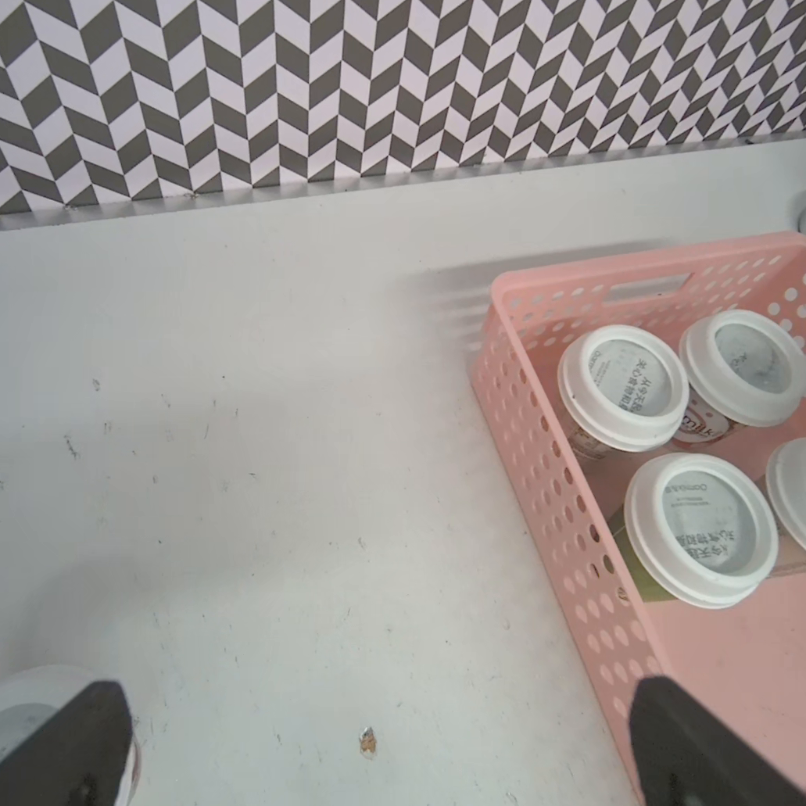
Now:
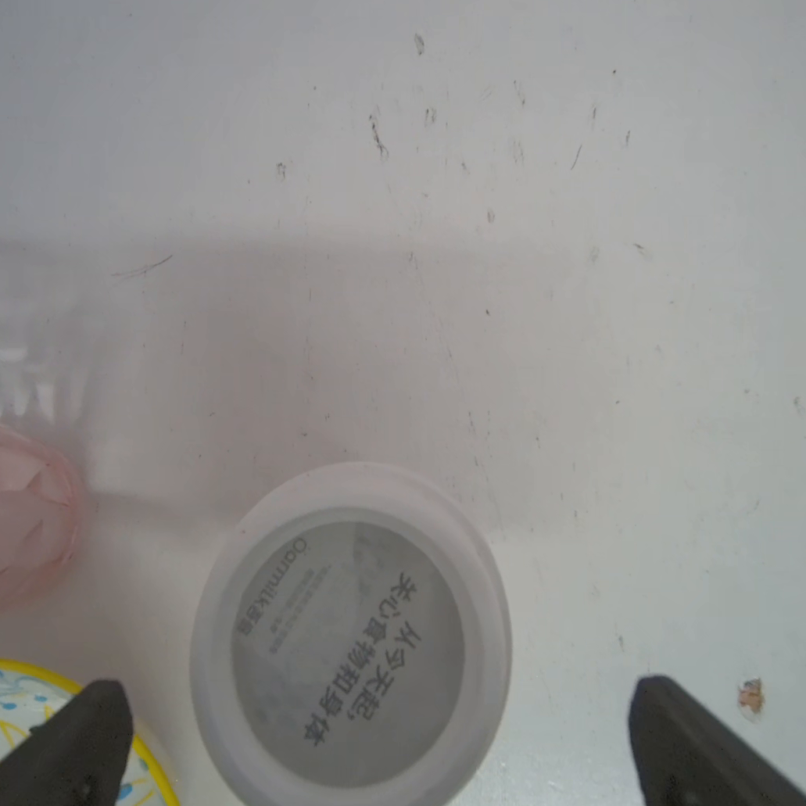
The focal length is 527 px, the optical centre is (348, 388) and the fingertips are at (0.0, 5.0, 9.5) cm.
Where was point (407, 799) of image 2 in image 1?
out of view
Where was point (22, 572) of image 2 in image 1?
out of view
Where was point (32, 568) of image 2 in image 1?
out of view
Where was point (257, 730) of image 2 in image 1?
out of view
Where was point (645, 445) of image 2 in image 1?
[274, 596]
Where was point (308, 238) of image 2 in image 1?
[22, 526]
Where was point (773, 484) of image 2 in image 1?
[355, 595]
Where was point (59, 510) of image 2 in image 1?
out of view
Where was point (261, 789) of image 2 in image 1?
out of view
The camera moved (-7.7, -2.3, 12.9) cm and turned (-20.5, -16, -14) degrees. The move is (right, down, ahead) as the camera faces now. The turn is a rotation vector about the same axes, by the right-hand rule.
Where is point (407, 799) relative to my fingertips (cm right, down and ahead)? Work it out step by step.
Match in image 1: out of view, so can't triangulate
Depth ≈ 10.4 cm
Right of the camera ≈ 1.1 cm
Down from the camera ≈ 7.6 cm
From the fingertips = (right, down, depth) - fingertips = (1.1, 7.6, 10.4) - (0.0, 5.0, 9.5) = (1.1, 2.6, 0.9) cm
Between the fingers? no
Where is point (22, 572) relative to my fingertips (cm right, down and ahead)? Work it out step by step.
Match in image 1: out of view, so can't triangulate
Depth ≈ 16.0 cm
Right of the camera ≈ -10.0 cm
Down from the camera ≈ 5.3 cm
From the fingertips = (right, down, depth) - fingertips = (-10.0, 5.3, 16.0) - (0.0, 5.0, 9.5) = (-10.0, 0.3, 6.5) cm
Between the fingers? no
